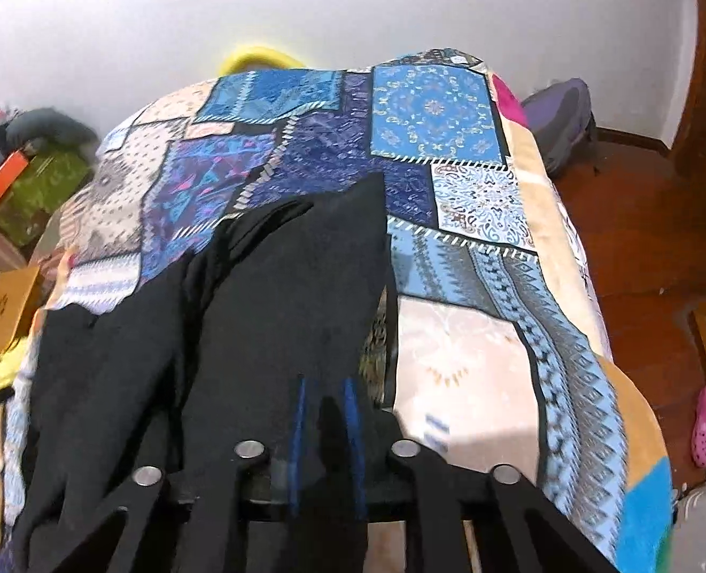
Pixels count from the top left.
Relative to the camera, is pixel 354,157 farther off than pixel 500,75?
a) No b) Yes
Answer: a) No
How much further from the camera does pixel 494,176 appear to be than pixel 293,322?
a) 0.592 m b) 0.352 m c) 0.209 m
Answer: c) 0.209 m
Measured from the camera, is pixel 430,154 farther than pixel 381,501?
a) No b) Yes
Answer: b) Yes
